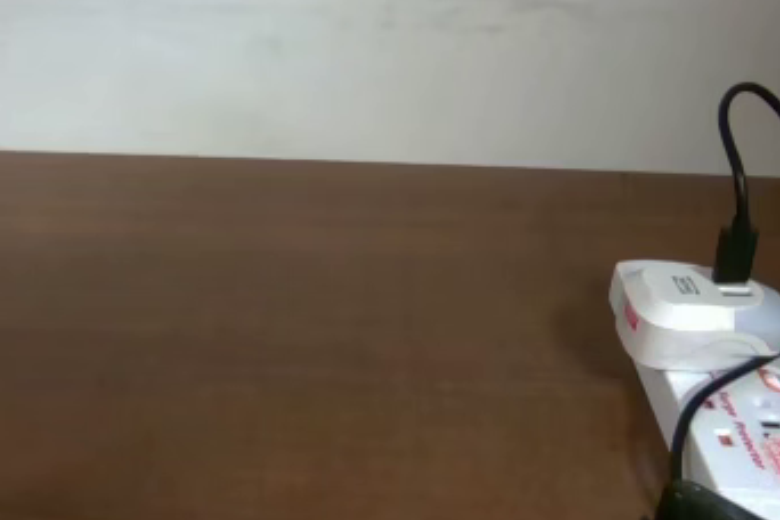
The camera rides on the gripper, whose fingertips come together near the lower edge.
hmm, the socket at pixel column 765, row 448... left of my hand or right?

right

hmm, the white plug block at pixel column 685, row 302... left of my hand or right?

right

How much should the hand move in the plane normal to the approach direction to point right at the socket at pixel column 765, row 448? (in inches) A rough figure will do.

7 in right and 5 in down

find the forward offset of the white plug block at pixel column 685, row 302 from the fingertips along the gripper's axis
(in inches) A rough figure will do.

around 9 in

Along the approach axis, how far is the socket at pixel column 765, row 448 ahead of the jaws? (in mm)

around 167 mm

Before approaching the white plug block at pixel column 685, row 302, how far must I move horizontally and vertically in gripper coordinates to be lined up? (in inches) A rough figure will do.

7 in right and 4 in down

